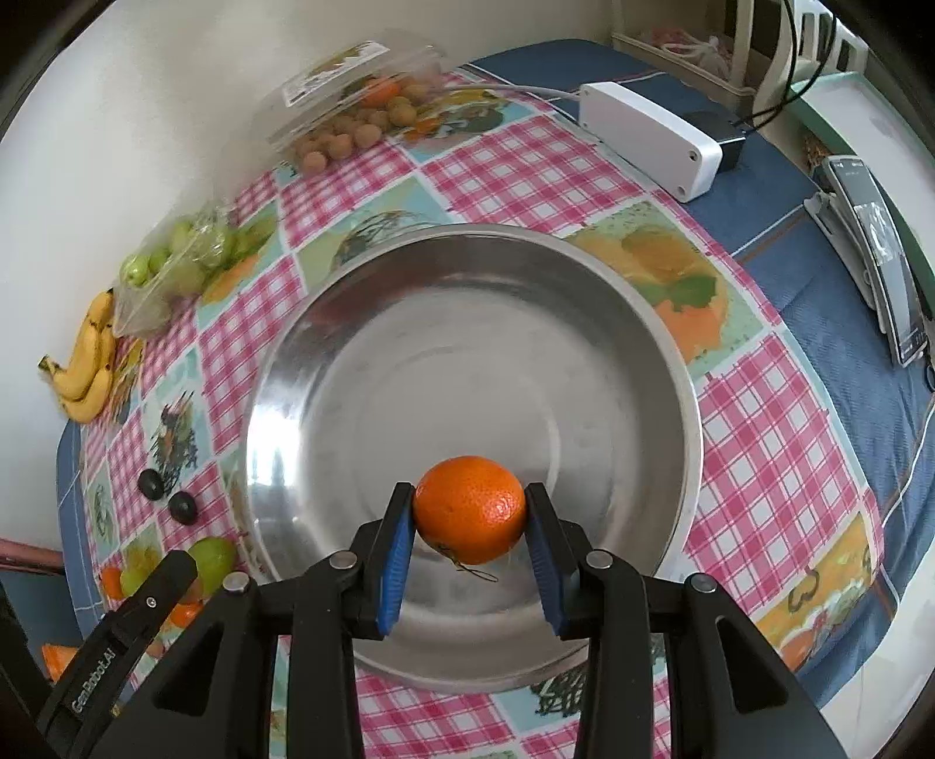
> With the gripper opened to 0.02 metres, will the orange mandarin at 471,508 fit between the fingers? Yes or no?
no
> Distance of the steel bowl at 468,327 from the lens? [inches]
7.8 inches
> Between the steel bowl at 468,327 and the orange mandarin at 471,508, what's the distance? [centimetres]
12.2 centimetres
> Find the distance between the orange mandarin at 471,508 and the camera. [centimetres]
9.9 centimetres
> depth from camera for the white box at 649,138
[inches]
6.7 inches
